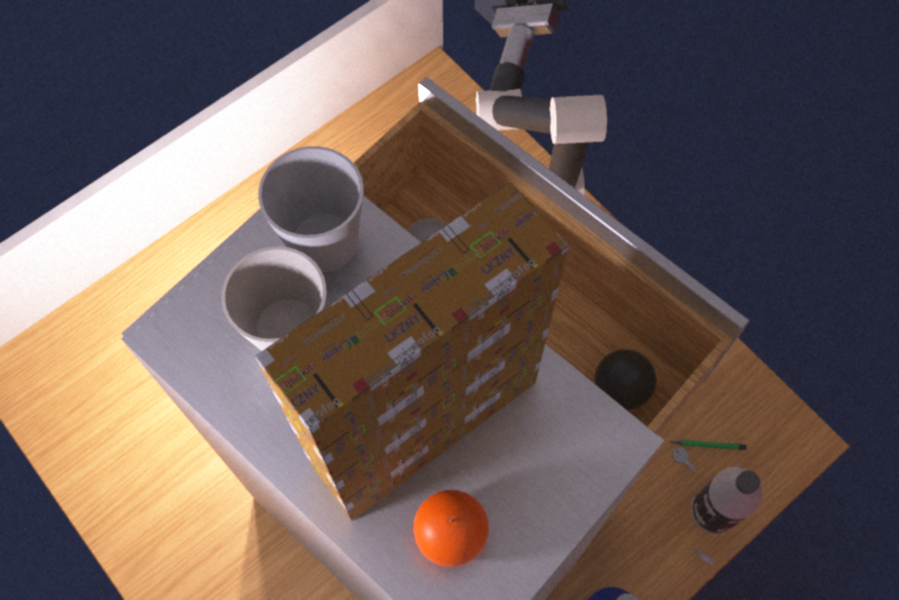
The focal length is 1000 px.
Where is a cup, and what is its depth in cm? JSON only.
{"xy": [315, 203], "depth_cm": 95.1}
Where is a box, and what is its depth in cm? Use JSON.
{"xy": [420, 350], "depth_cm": 61.8}
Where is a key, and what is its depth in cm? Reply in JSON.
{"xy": [682, 457], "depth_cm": 155.7}
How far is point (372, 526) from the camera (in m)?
0.850
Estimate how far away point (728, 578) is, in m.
2.180
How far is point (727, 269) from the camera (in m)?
2.477
